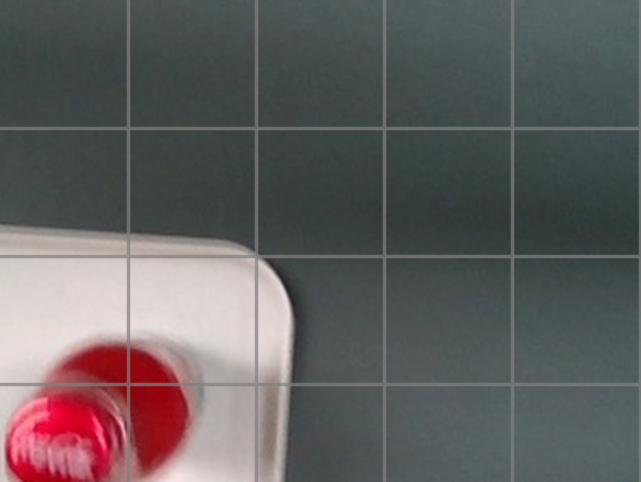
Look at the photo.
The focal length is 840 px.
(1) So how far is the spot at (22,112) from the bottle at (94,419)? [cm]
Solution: 19.6
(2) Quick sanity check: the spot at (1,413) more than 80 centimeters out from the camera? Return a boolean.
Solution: false
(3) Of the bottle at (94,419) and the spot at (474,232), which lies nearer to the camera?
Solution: bottle at (94,419)
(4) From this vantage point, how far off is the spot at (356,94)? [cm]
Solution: 40.9
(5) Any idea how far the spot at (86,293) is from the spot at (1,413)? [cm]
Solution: 6.9
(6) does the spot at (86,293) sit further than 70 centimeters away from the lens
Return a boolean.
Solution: false
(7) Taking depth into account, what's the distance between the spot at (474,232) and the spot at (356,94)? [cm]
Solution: 8.5
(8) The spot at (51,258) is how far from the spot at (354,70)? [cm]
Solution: 16.8
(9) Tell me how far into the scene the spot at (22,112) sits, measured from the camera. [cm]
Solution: 39.1
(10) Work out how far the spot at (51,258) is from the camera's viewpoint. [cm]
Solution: 38.4
